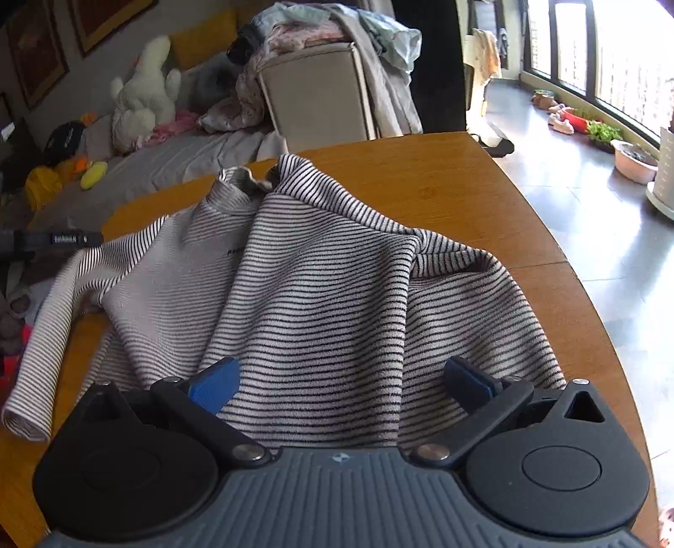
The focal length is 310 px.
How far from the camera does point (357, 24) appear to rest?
61.4cm

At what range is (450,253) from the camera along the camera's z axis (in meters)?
0.183

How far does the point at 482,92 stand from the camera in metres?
1.235

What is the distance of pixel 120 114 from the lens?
1153 millimetres

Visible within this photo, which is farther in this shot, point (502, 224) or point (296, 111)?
point (296, 111)

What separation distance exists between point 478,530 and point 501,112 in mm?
2680

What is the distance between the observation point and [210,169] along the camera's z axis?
2.653 feet

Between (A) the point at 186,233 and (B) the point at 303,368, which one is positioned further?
(A) the point at 186,233

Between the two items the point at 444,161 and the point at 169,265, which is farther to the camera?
the point at 444,161

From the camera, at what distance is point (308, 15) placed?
55.6cm

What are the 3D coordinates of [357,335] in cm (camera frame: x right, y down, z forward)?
(0.9, 2.6, 16.3)

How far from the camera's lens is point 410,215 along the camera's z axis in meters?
0.258

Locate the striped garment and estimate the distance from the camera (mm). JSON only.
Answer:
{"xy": [320, 294], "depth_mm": 190}

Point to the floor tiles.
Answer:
(631, 261)

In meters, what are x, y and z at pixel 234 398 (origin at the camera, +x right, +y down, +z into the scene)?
(-0.054, 0.057, 0.147)

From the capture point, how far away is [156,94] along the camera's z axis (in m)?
1.060

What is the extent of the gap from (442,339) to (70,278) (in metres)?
0.345

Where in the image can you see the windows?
(606, 55)

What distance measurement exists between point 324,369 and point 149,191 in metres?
1.023

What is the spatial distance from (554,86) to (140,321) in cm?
344.7
